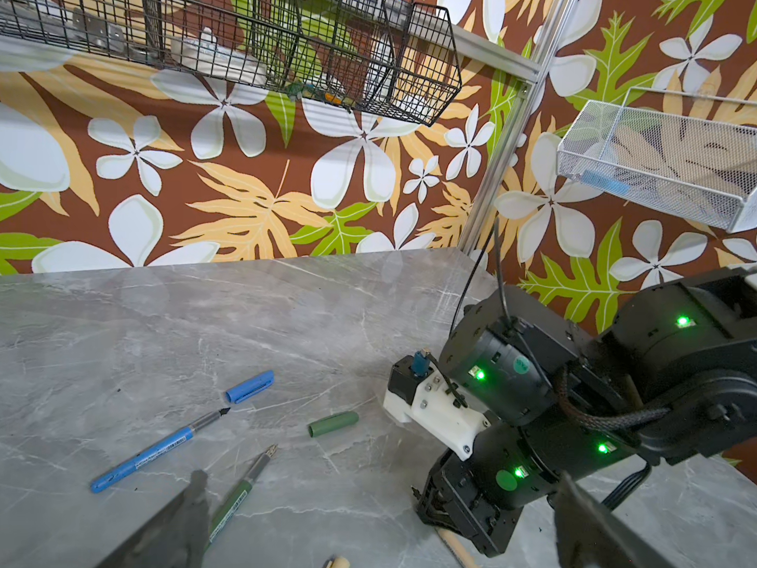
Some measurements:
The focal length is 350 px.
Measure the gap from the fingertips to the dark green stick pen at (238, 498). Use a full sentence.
Distance from the claw tips to the dark green stick pen at (238, 498) is estimated at 26.5 centimetres.
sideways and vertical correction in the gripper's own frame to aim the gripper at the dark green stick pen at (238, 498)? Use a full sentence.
The in-plane displacement from the gripper axis to the dark green stick pen at (238, 498) amounts to 12.4 centimetres left and 18.8 centimetres down.
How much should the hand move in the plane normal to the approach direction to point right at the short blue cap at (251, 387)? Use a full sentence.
The in-plane displacement from the gripper axis to the short blue cap at (251, 387) amounts to 14.7 centimetres left and 16.8 centimetres down.
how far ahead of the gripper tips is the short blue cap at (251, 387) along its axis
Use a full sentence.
To be level with the short blue cap at (251, 387), the gripper must still advance 25.4 centimetres.
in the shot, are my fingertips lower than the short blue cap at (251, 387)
Yes.
